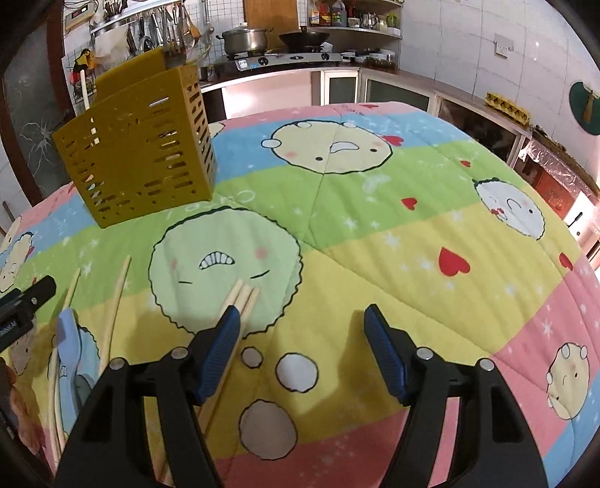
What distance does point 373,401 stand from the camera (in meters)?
0.094

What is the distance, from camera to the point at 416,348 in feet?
0.255

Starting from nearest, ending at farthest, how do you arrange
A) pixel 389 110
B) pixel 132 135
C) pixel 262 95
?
pixel 132 135 < pixel 389 110 < pixel 262 95

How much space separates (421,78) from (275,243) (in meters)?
1.725

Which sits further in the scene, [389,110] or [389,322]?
[389,110]

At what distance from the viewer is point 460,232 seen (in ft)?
0.512

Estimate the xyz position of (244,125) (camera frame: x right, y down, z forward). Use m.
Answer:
(-0.084, -0.181, 0.306)

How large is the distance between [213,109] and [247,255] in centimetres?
111.7

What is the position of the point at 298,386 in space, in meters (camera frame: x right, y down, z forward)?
(-0.001, 0.072, 0.103)

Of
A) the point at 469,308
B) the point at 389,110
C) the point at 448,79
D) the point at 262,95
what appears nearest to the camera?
the point at 469,308

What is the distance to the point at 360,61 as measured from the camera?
1336mm

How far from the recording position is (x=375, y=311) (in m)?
0.109

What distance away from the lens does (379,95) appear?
3.860 feet

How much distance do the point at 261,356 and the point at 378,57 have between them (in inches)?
76.53

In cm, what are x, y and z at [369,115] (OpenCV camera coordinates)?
(11.1, -21.2, 32.1)

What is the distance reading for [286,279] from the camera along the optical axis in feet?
0.478

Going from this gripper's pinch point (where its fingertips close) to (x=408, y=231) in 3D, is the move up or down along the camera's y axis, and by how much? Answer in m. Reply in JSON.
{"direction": "up", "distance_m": 0.048}

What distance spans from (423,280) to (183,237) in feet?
0.596

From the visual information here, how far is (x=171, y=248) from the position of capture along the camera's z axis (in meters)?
0.163

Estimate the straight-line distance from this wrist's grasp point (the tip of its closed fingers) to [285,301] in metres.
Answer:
0.013

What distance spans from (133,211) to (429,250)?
10.81 inches

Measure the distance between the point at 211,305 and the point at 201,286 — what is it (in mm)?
17

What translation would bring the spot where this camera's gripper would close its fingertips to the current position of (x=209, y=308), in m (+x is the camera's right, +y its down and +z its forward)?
(-0.058, 0.002, 0.003)

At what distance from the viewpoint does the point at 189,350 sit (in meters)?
0.078

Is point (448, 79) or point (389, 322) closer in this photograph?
point (389, 322)

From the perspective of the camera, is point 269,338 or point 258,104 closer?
point 269,338

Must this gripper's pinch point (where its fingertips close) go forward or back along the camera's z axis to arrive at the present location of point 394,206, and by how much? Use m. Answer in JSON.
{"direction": "forward", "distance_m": 0.051}
